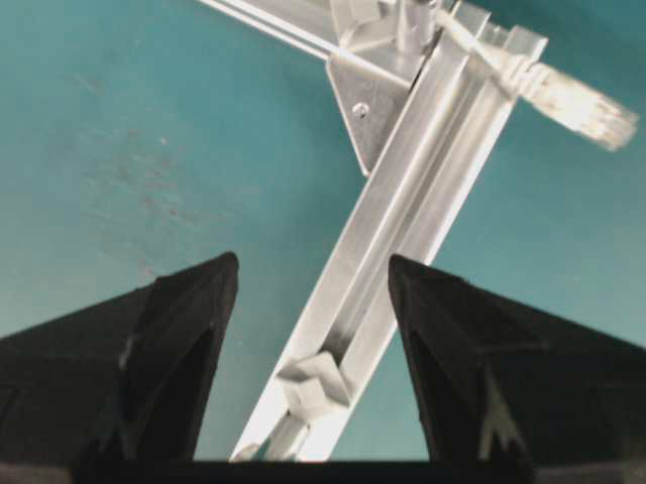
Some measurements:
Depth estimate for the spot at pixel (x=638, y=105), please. I'd say 21.8 centimetres.
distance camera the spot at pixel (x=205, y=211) About 24.7 centimetres from the camera.
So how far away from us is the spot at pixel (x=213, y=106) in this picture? 24.4 centimetres, roughly.
